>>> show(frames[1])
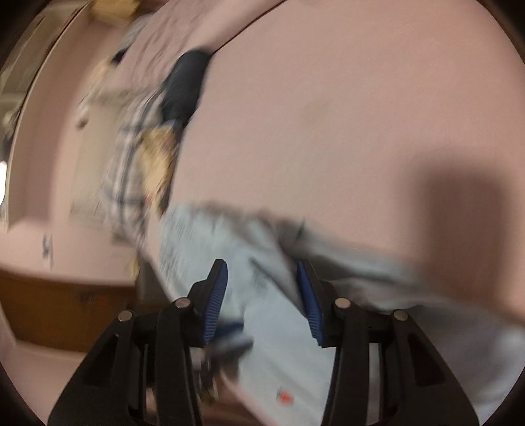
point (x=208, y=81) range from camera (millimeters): 397
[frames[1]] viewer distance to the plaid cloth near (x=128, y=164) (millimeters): 581
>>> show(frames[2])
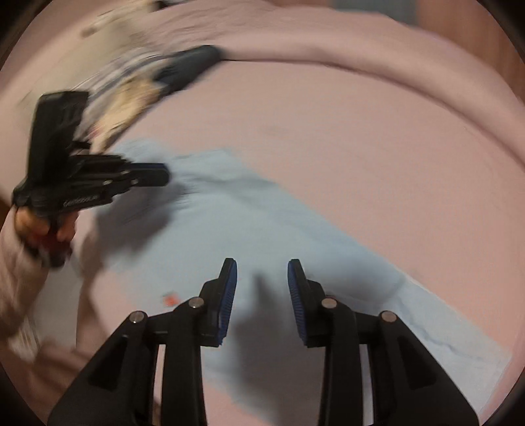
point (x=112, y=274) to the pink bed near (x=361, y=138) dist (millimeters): 389
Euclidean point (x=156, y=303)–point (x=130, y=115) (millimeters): 449
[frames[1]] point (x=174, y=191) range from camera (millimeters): 432
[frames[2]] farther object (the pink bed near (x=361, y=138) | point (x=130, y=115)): point (x=130, y=115)
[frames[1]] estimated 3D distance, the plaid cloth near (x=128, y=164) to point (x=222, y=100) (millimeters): 490
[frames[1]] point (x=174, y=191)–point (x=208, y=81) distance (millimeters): 282
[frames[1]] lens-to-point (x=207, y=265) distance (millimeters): 198
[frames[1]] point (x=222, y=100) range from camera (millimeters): 308
